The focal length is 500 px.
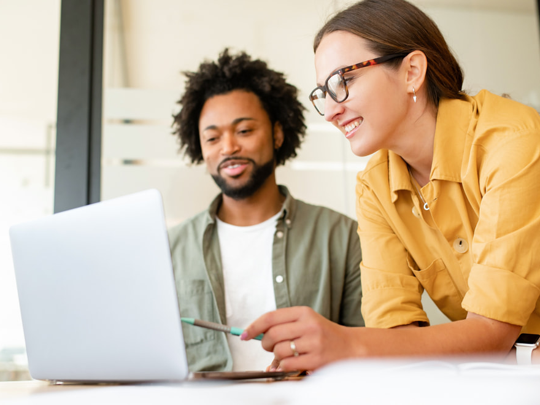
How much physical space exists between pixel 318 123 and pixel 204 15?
27.2 inches

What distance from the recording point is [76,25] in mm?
2101

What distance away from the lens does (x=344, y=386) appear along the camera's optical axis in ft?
1.67

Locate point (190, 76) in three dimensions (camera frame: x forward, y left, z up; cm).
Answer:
(205, 33, 52)

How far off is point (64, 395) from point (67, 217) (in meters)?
0.31

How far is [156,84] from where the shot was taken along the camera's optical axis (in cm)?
212

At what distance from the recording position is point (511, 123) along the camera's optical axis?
1029mm

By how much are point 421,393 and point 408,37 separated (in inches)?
37.3

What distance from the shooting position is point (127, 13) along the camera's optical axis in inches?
85.4

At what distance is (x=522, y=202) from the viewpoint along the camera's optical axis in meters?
0.94

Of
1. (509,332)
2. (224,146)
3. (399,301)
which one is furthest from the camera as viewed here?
(224,146)

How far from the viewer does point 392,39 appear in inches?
46.2

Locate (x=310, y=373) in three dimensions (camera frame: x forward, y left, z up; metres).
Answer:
(0.83, -0.07, -0.28)

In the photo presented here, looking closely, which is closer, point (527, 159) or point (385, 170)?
point (527, 159)

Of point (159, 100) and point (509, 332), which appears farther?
point (159, 100)

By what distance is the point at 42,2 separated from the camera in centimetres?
217

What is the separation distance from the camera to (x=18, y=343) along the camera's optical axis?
1.93 m

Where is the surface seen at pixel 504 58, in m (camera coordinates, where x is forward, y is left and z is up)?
(2.25, -1.05, 0.65)

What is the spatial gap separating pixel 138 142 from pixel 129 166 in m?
0.11

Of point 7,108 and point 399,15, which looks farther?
point 7,108

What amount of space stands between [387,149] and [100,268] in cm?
81

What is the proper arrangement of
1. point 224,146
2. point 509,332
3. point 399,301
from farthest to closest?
point 224,146 > point 399,301 > point 509,332

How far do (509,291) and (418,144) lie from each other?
0.44 metres
